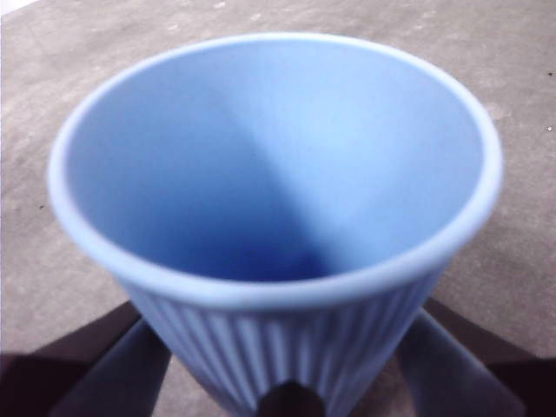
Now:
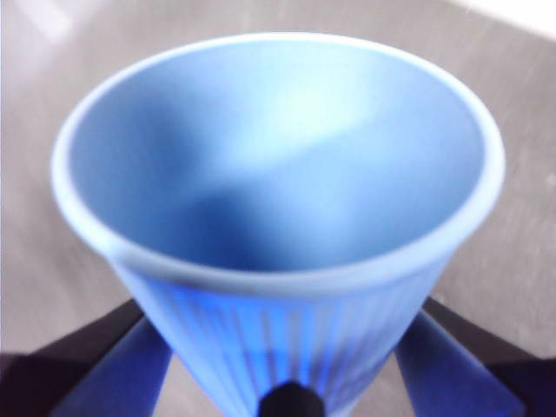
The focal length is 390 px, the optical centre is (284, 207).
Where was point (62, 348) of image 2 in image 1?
on the gripper
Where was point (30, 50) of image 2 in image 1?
out of view
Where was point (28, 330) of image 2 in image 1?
out of view
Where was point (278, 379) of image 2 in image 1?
moved
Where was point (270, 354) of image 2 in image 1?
moved
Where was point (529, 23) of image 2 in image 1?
out of view
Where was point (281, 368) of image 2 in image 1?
moved
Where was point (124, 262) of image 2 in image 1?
moved
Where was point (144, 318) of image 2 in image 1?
on the gripper
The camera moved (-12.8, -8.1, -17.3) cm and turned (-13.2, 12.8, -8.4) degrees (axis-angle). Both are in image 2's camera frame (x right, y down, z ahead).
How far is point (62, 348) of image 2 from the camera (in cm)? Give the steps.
Same point in image 1: it moves with the camera, so can't triangulate
Depth ~ 7.3 cm
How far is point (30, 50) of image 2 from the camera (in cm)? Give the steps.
Same point in image 1: out of view, so can't triangulate
Depth ~ 45.3 cm
